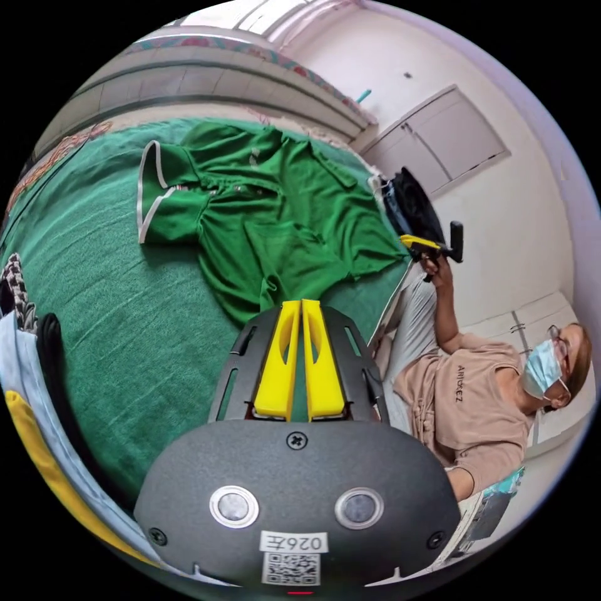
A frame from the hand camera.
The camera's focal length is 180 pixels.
Say the depth of the green polo shirt near x=275, y=213. [centimetres]
(Use "NOT_FOUND" if it's out of view.)
34.6 cm.
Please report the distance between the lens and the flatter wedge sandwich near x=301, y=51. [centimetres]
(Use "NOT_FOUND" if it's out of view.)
NOT_FOUND
